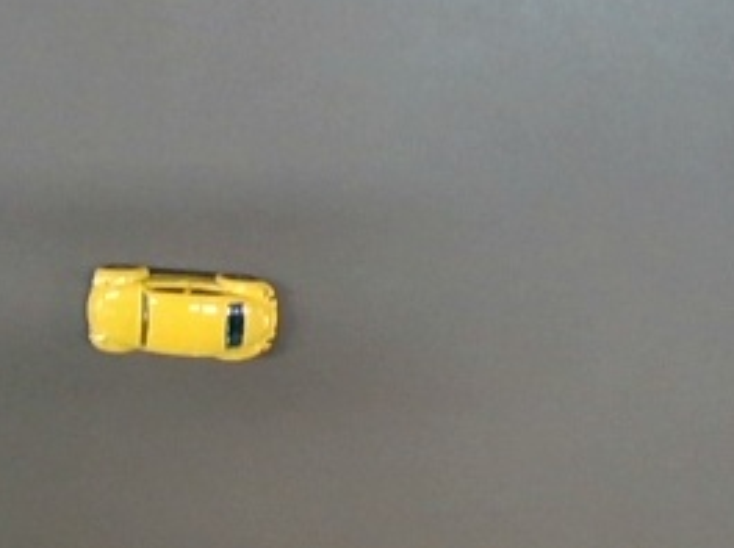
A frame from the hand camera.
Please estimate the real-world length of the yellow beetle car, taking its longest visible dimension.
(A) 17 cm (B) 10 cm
B
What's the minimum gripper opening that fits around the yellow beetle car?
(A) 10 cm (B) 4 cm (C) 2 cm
B
